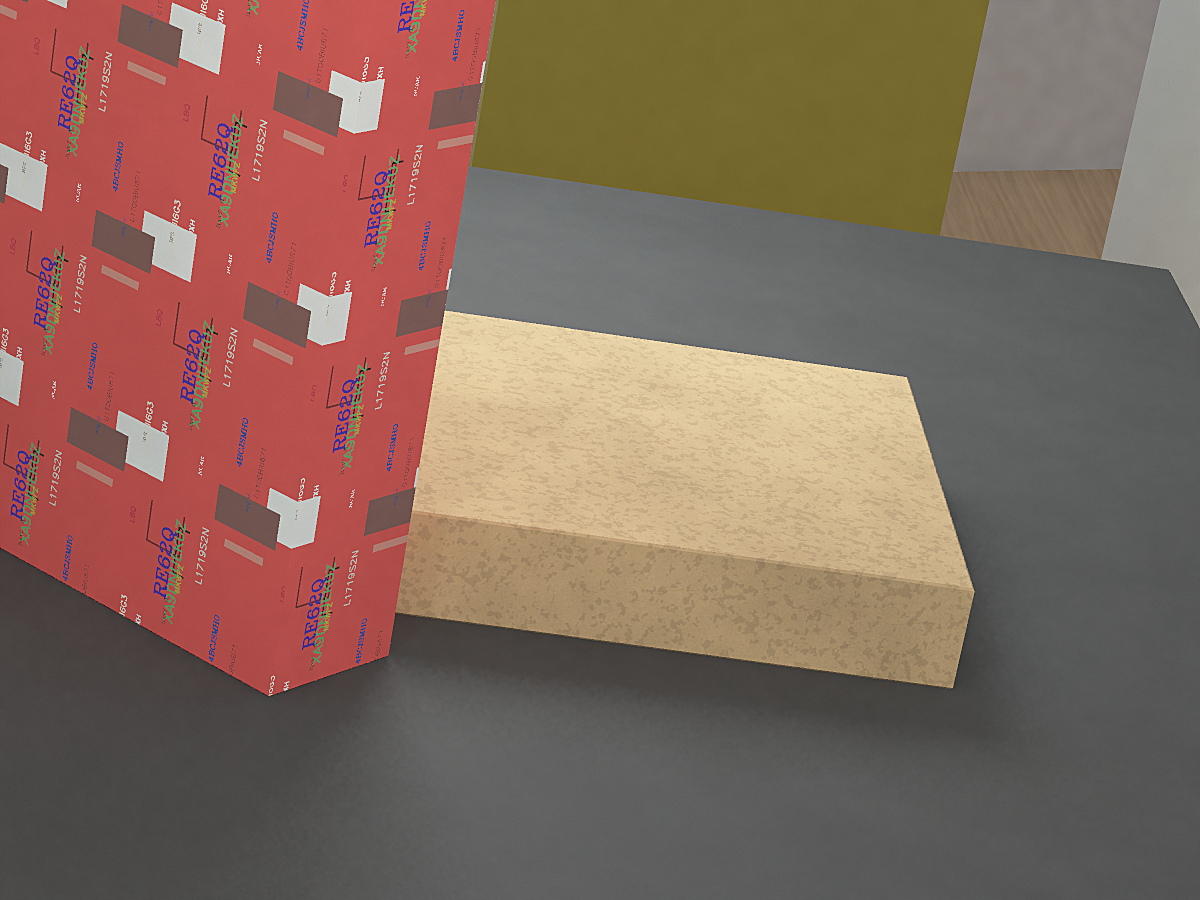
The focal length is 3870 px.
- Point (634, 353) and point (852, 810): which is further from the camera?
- point (634, 353)
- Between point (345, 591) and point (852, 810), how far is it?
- 0.17 meters
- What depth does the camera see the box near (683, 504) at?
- 1.29 meters
